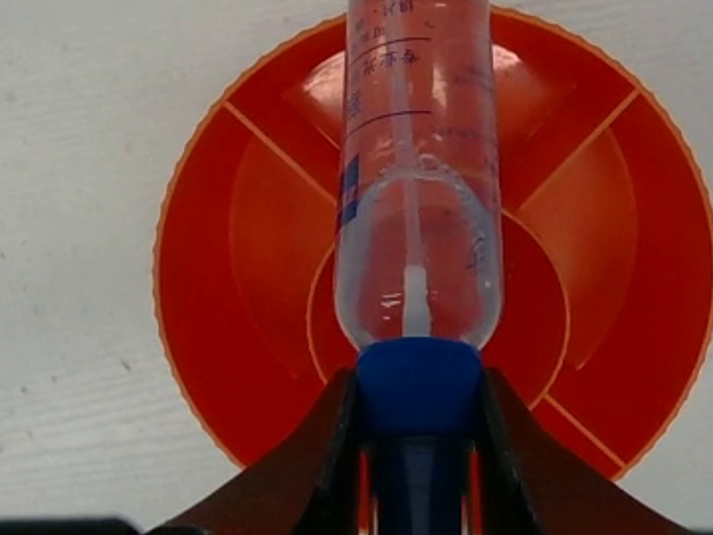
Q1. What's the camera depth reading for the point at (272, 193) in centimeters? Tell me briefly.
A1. Maybe 22.4 centimeters.

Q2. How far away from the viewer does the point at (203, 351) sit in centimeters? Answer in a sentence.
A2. It's about 22.2 centimeters away.

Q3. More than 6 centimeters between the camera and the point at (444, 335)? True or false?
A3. true

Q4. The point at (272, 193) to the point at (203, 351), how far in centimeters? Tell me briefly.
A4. About 4.8 centimeters, straight-line.

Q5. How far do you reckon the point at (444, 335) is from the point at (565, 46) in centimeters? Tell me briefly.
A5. Estimated: 9.9 centimeters.

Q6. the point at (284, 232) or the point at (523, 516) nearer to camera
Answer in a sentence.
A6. The point at (523, 516) sits closer.

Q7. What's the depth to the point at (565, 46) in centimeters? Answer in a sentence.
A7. It's roughly 19.9 centimeters from the lens.

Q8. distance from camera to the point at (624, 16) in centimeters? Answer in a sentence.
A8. The depth is 27.1 centimeters.

